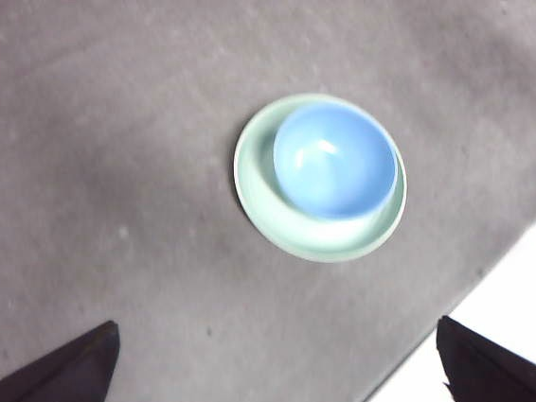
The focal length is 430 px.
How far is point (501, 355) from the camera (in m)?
0.096
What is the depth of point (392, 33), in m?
0.594
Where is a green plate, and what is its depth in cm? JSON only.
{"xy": [320, 240], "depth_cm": 47.9}
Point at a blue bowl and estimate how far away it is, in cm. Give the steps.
Location: (334, 158)
Opposite edges: (329, 102), (341, 218)
Span in pixels = √((341 - 329)² + (218 - 102)²) = 117 px
Actual span ≈ 13.0 cm
Depth = focal length × actual span / span in pixels = 430 × 13.0 / 117 = 47.8 cm
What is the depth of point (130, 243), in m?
0.442
